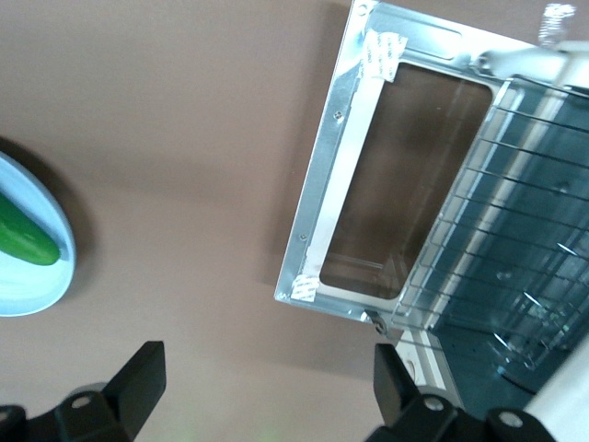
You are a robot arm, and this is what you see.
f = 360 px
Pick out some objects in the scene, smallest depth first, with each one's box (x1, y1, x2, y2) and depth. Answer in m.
silver toaster oven: [275, 0, 589, 414], 0.327 m
metal wire rack: [393, 77, 589, 370], 0.339 m
green cucumber: [0, 193, 60, 266], 0.359 m
light blue plate: [0, 152, 75, 317], 0.418 m

